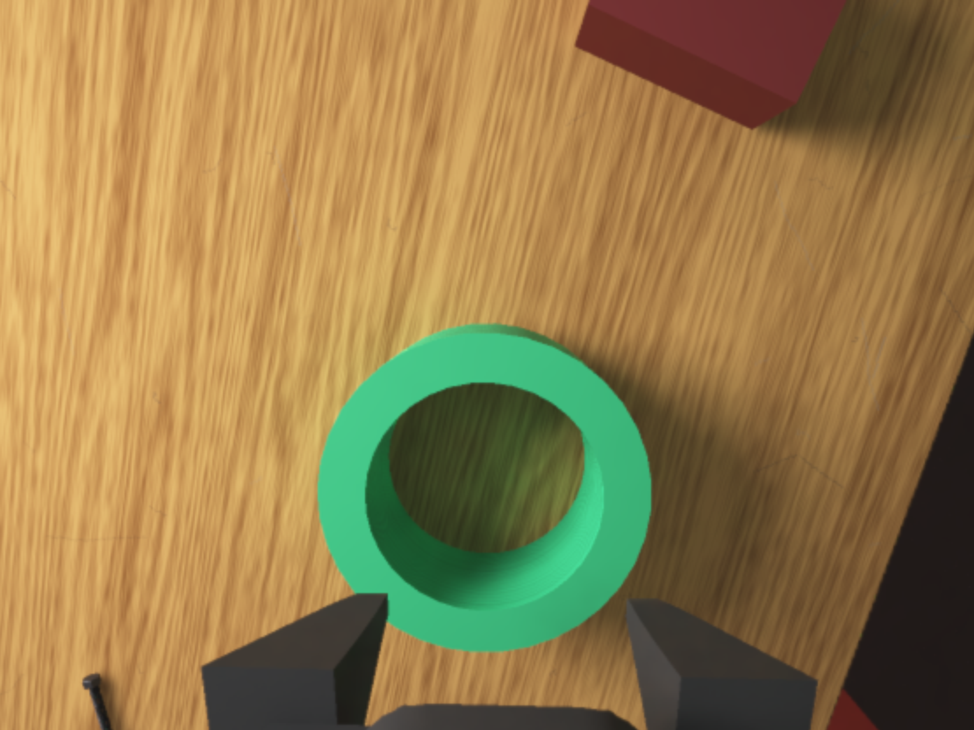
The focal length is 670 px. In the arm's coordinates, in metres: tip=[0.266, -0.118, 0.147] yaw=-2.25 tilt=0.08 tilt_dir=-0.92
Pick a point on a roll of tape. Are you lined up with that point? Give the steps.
Roll of tape: at (471, 581)
Going straight down, the gripper lands at: (504, 494)
Gap right in the picture ≈ -0.012 m
Gap up in the picture ≈ -0.024 m
Picture right, in the arm's axes = (cos(yaw), sin(yaw)) = (cos(-2.25), sin(-2.25)) = (-0.628, -0.778)
Picture up, in the arm's axes = (-sin(yaw), cos(yaw)) = (0.778, -0.628)
Move = gap right × picture right + gap up × picture up = -0.012 × (-0.628, -0.778) + (-0.024) × (0.778, -0.628) = (-0.011, 0.024) m
New position = tip + move = (0.266, -0.118) + (-0.011, 0.024) = (0.255, -0.094) m
Distance to move = √((-0.011)² + 0.024²) = 0.026 m
Lined up (within 0.02 m)? 0.026 ≥ 0.02, so no
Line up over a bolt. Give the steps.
Bolt: at (99, 706)
Going straight down, the gripper lands at: (504, 494)
Gap right in the picture ≈ -0.166 m
Gap up in the picture ≈ -0.092 m
Picture right, in the arm's axes = (cos(yaw), sin(yaw)) = (cos(-2.25), sin(-2.25)) = (-0.628, -0.778)
Picture up, in the arm's axes = (-sin(yaw), cos(yaw)) = (0.778, -0.628)
Move = gap right × picture right + gap up × picture up = -0.166 × (-0.628, -0.778) + (-0.092) × (0.778, -0.628) = (0.033, 0.187) m
New position = tip + move = (0.266, -0.118) + (0.033, 0.187) = (0.299, 0.069) m
Distance to move = √(0.033² + 0.187²) = 0.190 m
Lined up already (within 0.02 m)? 0.190 ≥ 0.02, so no
